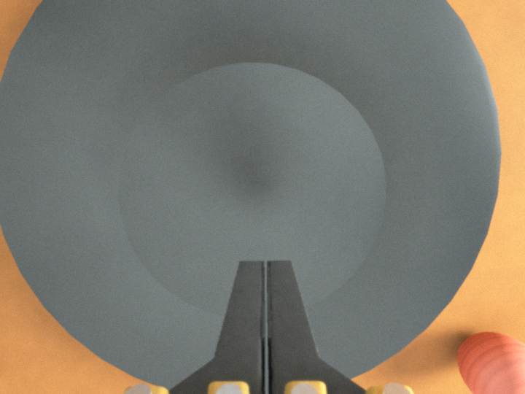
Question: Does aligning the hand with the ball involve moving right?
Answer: yes

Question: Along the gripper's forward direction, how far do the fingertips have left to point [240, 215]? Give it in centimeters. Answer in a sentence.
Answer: I'd say 5.8 centimeters.

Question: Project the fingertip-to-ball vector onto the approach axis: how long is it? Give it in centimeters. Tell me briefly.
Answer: 4.2 centimeters or so.

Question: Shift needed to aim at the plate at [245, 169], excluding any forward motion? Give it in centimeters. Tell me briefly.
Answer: Approximately 1.0 centimeters left and 3.0 centimeters up.

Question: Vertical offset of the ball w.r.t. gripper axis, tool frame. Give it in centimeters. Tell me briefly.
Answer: Just 7.8 centimeters down.

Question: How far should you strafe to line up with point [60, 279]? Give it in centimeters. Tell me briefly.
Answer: Looks like 10.8 centimeters left.

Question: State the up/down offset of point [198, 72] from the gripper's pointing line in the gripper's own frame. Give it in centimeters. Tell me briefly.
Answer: 7.6 centimeters up in the tool frame.

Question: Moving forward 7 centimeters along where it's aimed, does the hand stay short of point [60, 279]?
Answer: no

